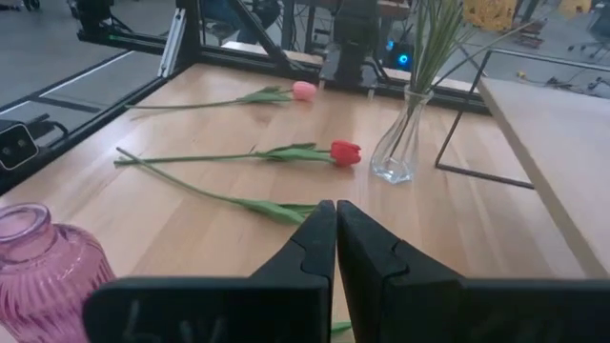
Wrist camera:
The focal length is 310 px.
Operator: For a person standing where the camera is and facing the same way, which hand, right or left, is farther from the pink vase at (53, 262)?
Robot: right
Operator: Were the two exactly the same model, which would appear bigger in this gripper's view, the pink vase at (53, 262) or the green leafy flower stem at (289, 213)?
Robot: the pink vase
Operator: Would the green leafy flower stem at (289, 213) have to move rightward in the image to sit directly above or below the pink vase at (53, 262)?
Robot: no
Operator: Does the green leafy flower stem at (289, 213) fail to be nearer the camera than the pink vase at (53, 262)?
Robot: yes
